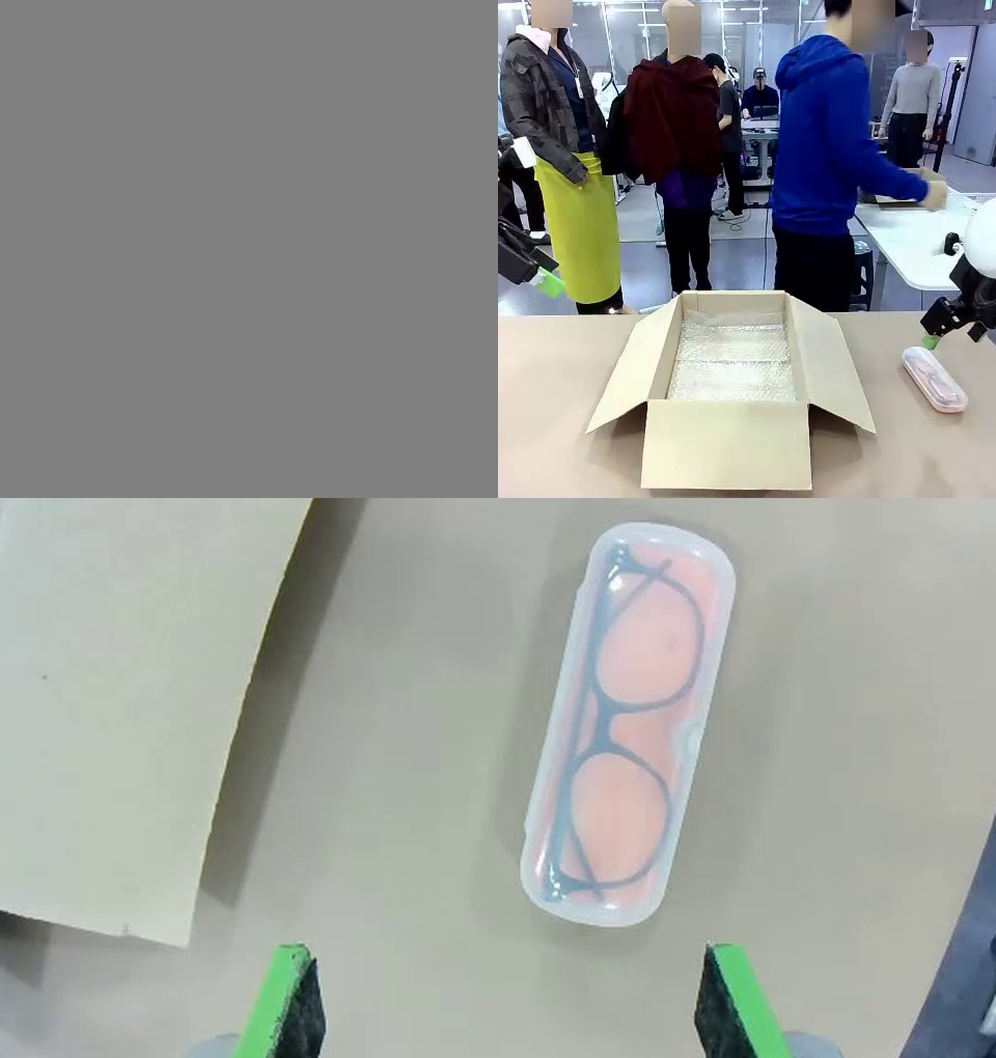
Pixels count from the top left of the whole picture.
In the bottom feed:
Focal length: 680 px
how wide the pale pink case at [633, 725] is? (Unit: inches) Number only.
2.5
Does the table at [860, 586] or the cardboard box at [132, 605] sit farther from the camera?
table
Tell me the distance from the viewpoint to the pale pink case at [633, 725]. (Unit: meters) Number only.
0.284
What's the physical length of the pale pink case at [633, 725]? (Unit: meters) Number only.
0.175
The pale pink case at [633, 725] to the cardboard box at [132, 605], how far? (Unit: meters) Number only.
0.209
